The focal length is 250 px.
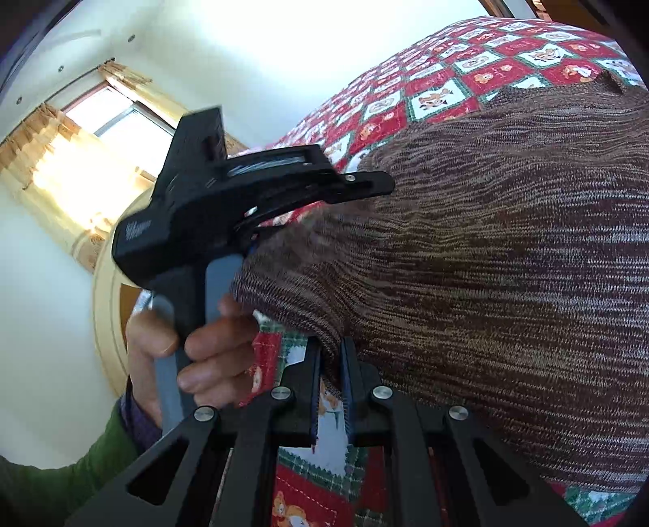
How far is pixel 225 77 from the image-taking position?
150.6 cm

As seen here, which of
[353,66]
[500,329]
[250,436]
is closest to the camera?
[250,436]

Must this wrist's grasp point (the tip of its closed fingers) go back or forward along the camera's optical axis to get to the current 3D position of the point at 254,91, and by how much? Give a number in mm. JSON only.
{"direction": "forward", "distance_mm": 1491}

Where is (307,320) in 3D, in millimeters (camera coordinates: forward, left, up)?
(119, 10, -20)

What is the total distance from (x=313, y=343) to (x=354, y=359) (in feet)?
0.08

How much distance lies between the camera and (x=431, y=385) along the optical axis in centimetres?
11.0

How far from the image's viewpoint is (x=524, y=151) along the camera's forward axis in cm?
10.1

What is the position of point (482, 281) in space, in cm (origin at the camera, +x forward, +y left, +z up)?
(11.2, -8.1, -0.1)

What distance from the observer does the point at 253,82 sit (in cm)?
155.0

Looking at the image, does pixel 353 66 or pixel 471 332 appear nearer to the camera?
pixel 471 332

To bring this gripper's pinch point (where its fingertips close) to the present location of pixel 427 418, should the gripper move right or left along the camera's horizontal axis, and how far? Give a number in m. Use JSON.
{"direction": "right", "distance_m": 0.031}

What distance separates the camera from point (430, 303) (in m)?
0.13

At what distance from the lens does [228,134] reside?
1953 mm

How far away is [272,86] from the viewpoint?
158.1cm

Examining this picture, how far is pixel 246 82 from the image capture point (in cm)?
155.2

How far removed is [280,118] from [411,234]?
220.1 cm

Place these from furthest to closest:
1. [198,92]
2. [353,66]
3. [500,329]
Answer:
[198,92] → [353,66] → [500,329]

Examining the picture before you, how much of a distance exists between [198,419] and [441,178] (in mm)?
199

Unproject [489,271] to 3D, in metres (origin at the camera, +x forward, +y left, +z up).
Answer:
(0.110, -0.084, 0.004)

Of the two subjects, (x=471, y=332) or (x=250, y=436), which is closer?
(x=250, y=436)

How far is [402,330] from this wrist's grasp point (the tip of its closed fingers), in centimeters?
4.1

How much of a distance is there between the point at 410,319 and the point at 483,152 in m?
0.13

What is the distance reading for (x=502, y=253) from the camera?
0.10 meters

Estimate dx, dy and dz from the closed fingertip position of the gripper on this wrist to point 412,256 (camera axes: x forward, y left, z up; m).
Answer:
(0.019, -0.051, 0.051)

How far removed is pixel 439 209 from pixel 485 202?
0.111 feet

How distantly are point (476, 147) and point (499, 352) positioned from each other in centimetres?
14.5

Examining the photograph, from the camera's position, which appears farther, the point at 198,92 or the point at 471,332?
the point at 198,92
